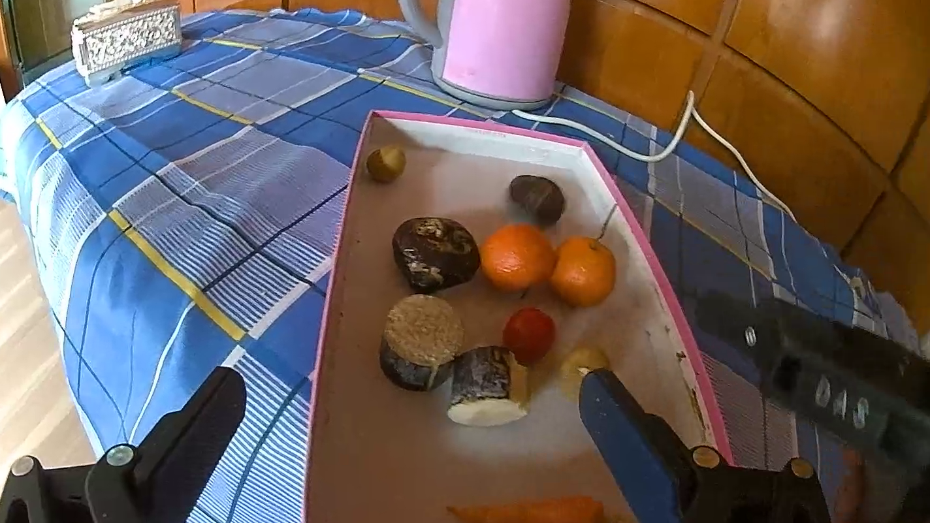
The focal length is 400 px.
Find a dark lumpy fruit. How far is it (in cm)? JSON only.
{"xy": [435, 251], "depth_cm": 20.7}
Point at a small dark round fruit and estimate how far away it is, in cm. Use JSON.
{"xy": [537, 198], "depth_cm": 25.6}
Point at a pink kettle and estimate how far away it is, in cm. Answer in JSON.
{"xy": [497, 6], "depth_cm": 33.6}
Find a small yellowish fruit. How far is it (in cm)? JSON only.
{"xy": [386, 162], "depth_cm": 26.9}
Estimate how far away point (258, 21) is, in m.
0.627
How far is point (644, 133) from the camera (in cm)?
43.9
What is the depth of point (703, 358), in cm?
20.8
